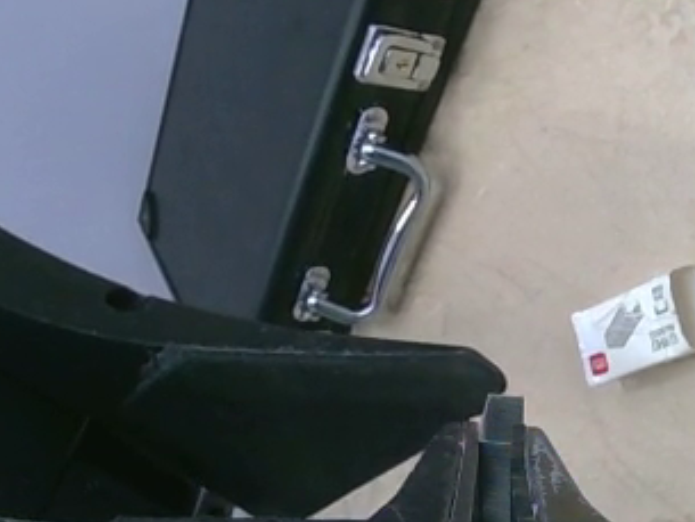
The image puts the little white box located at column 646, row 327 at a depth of 31.9 cm.
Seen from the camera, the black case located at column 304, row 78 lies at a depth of 45.7 cm.
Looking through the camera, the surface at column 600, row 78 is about 36.5 cm away.
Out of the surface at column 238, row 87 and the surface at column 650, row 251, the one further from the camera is the surface at column 238, row 87.
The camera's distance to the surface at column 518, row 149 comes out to 41.0 cm.
